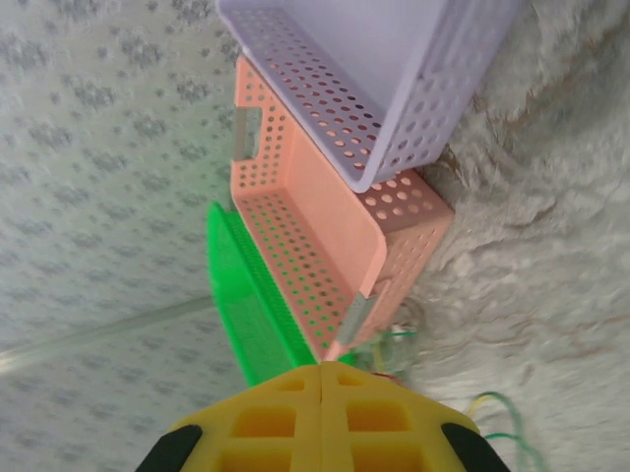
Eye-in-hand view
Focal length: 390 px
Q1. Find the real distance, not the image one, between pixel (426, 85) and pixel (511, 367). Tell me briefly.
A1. Estimated: 21.9 centimetres.

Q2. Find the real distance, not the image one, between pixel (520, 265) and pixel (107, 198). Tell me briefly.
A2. Estimated: 63.0 centimetres.

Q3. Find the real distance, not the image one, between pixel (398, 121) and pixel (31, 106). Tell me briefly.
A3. Estimated: 49.8 centimetres.

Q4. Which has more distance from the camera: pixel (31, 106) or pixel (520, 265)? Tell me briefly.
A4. Pixel (31, 106), I'd say.

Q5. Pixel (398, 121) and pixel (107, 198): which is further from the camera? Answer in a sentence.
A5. That's pixel (107, 198).

